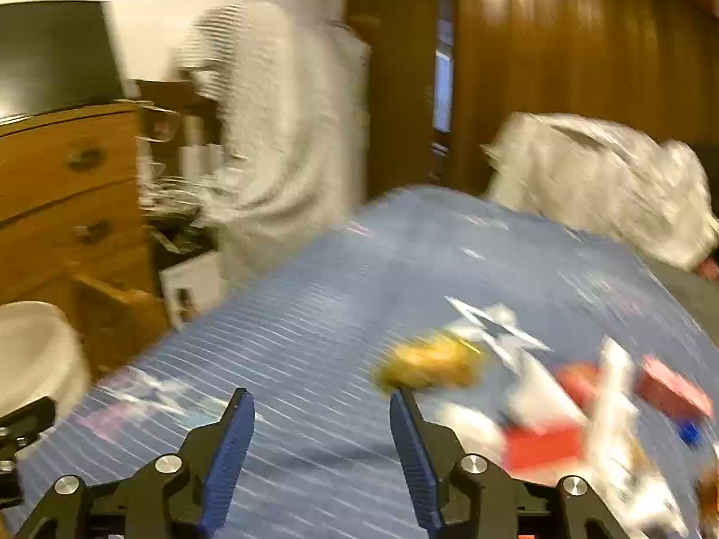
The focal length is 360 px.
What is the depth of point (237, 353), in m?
0.347
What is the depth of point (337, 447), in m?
0.245
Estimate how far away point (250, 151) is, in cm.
124.4
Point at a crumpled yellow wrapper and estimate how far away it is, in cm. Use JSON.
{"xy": [430, 365], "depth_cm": 30.6}
